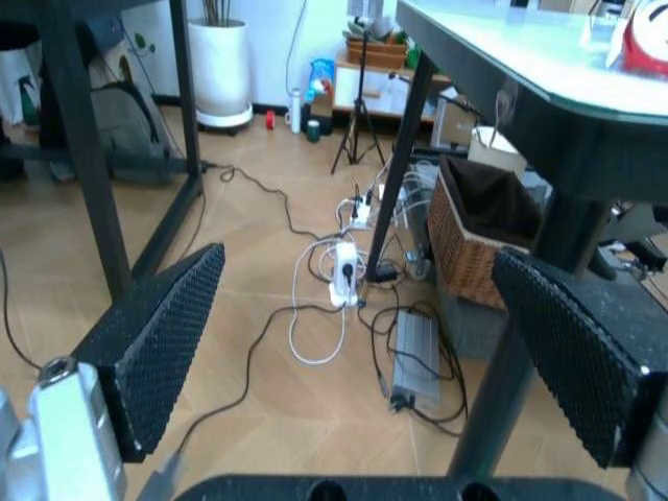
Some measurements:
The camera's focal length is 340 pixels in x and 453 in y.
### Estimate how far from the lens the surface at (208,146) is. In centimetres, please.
It's 208.4 centimetres away.

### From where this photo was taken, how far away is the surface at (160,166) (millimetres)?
Depth: 1600 millimetres.

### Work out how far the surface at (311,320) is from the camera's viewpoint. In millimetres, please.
It's about 1181 millimetres away.

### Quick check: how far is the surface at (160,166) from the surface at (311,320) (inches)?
Roughly 38.9 inches in a straight line.

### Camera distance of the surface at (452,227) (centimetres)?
Looks like 110.4 centimetres.

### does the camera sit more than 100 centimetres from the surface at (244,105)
yep

